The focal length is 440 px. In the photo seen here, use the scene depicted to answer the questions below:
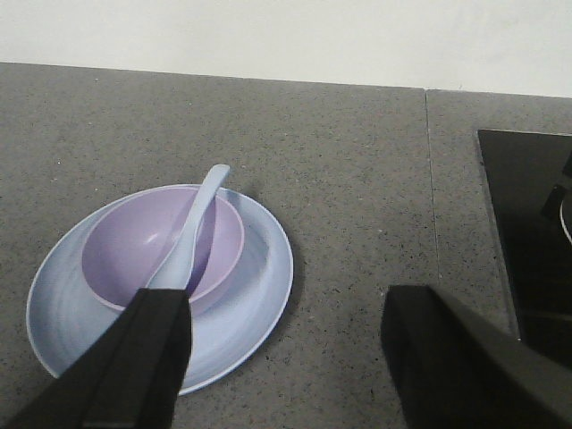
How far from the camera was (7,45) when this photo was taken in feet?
2.44

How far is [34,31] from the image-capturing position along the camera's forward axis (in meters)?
0.72

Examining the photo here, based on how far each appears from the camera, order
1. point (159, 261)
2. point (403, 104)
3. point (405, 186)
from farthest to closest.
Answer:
point (403, 104)
point (405, 186)
point (159, 261)

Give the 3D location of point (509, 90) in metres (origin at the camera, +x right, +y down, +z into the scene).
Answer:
(0.321, -0.160, 0.638)

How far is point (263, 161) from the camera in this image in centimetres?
54.4

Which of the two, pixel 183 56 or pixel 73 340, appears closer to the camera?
pixel 73 340

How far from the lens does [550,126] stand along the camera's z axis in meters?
0.58

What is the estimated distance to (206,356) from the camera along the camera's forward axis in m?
0.35

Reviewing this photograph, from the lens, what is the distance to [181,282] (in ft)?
1.31

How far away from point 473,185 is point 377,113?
0.18 meters

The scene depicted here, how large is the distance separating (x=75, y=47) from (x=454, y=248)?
25.76 inches

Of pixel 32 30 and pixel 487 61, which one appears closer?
pixel 487 61

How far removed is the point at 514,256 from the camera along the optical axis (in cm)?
42.2

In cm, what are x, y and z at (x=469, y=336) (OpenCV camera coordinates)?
(3.6, 2.6, 8.7)

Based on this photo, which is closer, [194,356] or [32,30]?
[194,356]

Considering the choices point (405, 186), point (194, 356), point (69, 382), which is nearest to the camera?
point (69, 382)

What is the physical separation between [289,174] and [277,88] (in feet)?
0.67

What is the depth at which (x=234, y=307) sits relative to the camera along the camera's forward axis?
1.264ft

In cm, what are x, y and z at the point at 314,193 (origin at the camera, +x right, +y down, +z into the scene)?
(3.2, -1.0, 49.8)

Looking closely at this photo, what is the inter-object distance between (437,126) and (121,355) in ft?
1.86

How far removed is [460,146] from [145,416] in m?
0.55

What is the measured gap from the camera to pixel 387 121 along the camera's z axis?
597mm

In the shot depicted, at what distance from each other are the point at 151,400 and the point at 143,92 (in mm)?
661
